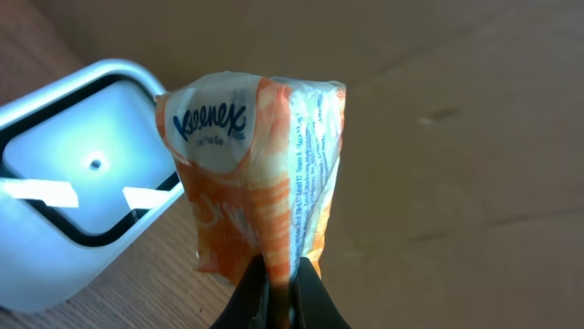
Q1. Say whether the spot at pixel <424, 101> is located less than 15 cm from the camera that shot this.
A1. no

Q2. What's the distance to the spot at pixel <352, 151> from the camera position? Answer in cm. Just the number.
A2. 22.4

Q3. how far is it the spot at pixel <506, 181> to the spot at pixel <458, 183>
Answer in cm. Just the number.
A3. 3.0

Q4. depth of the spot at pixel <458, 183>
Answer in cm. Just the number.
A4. 21.3

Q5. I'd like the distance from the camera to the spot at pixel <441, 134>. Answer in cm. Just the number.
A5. 20.0

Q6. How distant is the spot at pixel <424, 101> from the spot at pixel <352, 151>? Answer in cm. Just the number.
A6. 6.0

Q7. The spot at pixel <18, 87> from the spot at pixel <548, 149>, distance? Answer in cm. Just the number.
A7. 34.9

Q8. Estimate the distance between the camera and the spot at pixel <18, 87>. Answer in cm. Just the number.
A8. 19.8

